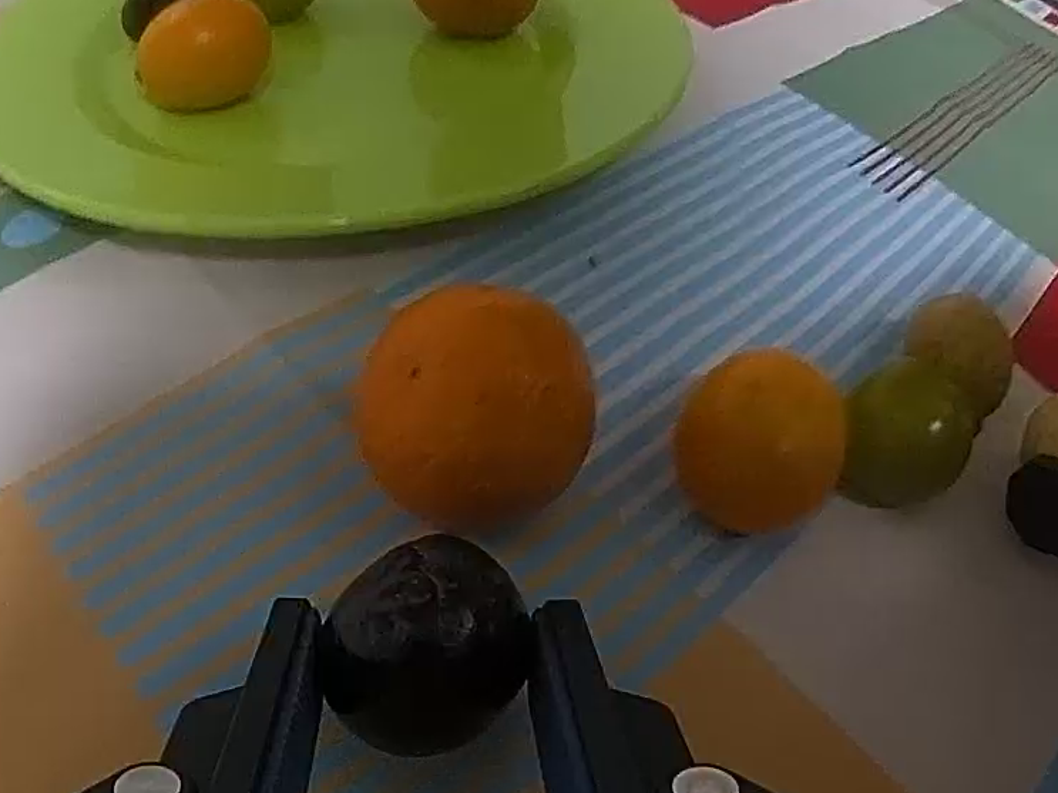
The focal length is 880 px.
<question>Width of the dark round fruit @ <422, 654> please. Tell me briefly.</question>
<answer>Just about 2.9 centimetres.</answer>
